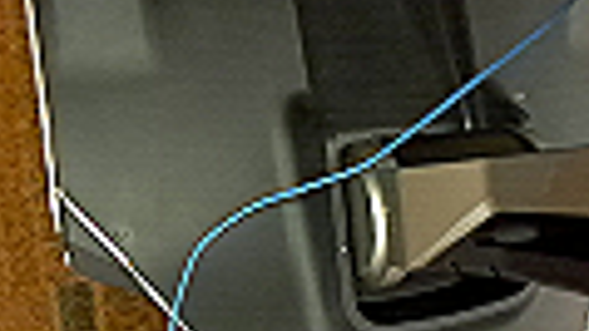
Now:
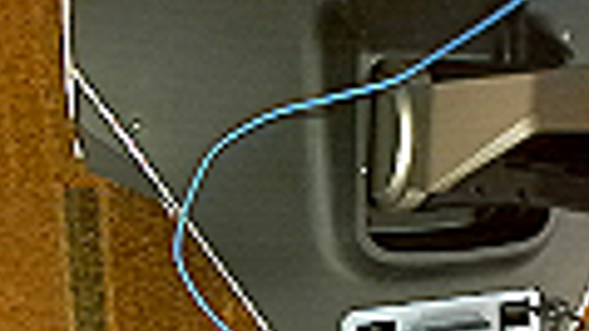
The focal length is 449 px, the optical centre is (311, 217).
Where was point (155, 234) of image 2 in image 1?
[151, 323]
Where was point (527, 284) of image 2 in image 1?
out of view
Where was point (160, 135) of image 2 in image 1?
[146, 239]
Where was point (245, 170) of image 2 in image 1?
[230, 263]
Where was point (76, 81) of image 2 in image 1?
[61, 200]
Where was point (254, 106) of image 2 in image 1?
[233, 201]
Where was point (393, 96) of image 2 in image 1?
[363, 180]
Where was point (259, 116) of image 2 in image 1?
[239, 210]
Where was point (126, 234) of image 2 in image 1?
[122, 326]
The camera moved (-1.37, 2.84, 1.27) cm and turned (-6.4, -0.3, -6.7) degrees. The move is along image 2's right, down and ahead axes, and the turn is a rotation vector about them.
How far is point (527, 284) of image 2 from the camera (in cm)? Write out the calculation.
Same point in image 1: out of view, so can't triangulate
Depth: about 48.2 cm
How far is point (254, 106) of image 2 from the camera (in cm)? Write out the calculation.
Same point in image 1: (233, 201)
Lens distortion: small
Corrected for the turn = (233, 201) rotated by (6.4, 0.3, 6.7) degrees = (240, 142)
Disparity in y = 142 - 106 = 36 px
Pixels from centre = 142 - 217 = -75 px
Depth = (focal length * move down - pixels from centre * move ahead) / disparity = (449 * 2.84 - (-75) * 1.27) / 36 = (1275.16 - (-95.25)) / 36 = 1370.41 / 36 = 38.1 cm
